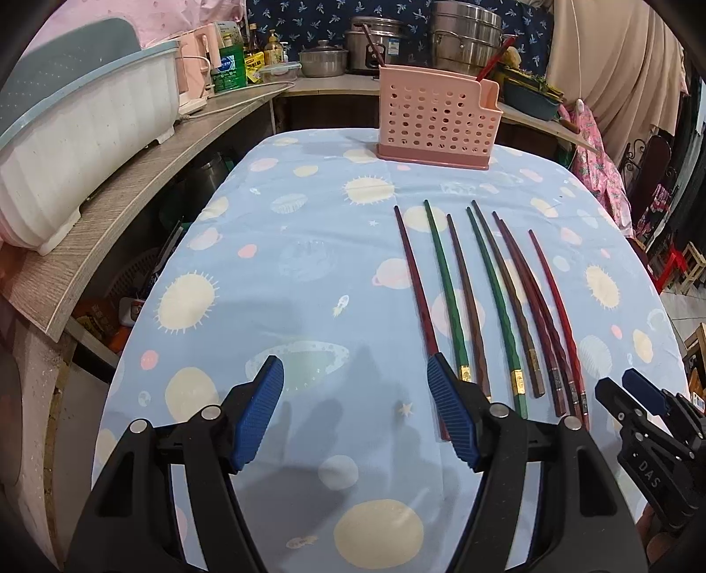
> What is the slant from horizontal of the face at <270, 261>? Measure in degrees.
0°
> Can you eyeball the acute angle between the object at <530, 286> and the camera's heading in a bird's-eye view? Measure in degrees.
1°
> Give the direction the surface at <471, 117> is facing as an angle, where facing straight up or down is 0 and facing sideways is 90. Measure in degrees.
87°
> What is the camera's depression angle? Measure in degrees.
52°
